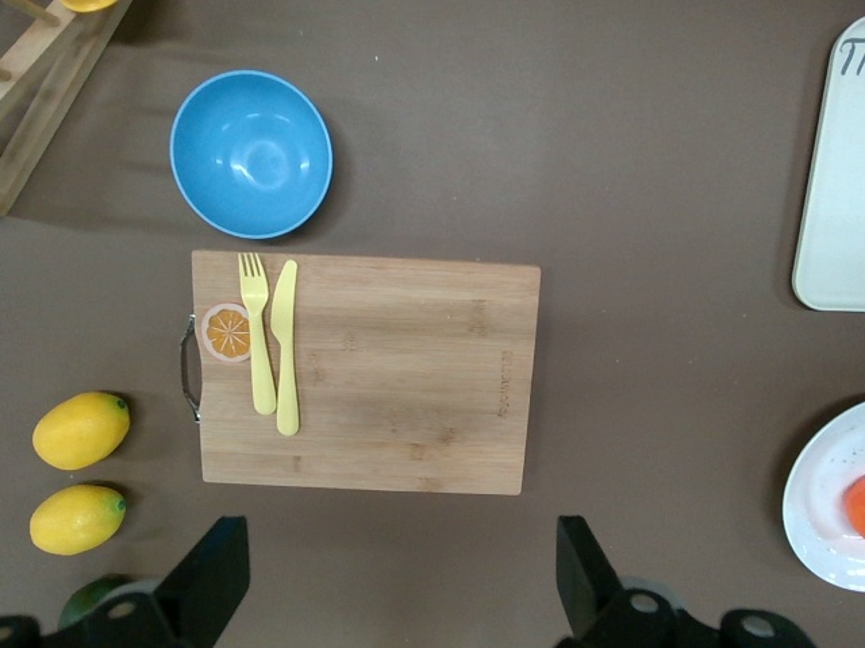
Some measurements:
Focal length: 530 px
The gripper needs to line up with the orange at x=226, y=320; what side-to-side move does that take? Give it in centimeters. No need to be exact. 19 centimeters to the left.
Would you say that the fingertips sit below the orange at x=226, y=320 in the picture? Yes.
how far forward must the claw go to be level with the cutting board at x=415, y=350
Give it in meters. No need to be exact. 0.35 meters.
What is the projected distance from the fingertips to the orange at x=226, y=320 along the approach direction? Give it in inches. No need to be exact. 13 inches.
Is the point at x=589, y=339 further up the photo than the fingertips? Yes.
